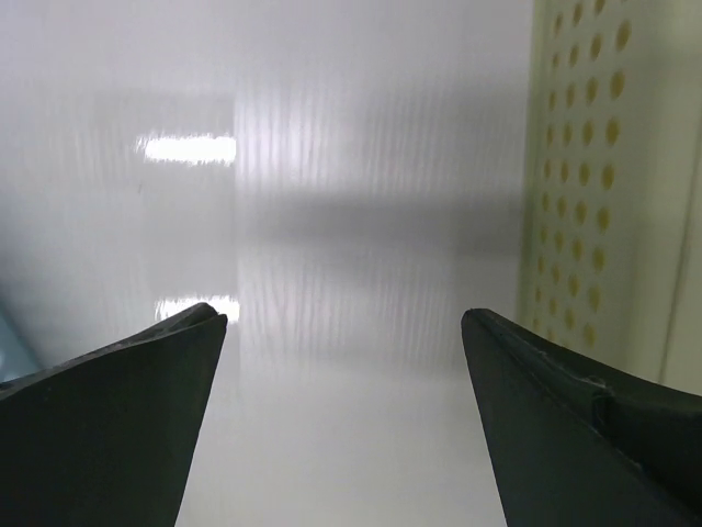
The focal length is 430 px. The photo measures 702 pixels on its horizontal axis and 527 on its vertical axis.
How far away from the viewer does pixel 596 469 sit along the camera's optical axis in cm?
7.4

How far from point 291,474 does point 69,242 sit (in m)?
0.180

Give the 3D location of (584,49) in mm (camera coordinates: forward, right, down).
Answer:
(155, 86, -76)

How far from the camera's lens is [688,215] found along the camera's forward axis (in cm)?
12.7

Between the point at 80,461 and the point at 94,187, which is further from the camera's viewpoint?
the point at 94,187

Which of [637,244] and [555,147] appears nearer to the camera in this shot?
[637,244]

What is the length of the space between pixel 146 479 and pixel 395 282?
0.496 feet

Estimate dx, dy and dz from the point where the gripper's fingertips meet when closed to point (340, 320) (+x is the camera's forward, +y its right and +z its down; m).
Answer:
(0.079, -0.002, 0.013)

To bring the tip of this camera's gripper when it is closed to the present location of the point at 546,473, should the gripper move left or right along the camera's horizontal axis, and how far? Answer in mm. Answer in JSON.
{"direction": "right", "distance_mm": 45}

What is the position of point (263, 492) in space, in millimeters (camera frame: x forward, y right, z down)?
(259, -51, 141)

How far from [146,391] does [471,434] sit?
0.668 ft

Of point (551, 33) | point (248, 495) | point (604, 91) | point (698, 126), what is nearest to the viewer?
point (698, 126)

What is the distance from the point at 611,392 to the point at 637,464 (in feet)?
0.041

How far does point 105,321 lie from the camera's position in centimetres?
23.3

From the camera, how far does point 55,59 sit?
0.199 m

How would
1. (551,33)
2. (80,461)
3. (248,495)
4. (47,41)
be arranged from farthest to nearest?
(248,495) > (47,41) > (551,33) > (80,461)

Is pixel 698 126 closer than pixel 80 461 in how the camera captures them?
No

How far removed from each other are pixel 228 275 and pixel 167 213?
43 mm

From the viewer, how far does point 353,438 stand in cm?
24.8

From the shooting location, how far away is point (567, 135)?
167 mm

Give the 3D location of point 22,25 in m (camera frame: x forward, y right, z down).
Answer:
(0.196, -0.149, -0.107)

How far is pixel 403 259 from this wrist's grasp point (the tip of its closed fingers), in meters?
0.079

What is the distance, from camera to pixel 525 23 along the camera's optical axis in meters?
0.189

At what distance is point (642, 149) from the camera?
0.425ft

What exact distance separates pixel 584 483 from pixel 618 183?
0.101 meters

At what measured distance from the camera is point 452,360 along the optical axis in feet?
0.765

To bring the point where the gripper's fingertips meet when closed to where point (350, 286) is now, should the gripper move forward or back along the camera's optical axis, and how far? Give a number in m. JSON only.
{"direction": "forward", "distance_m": 0.075}
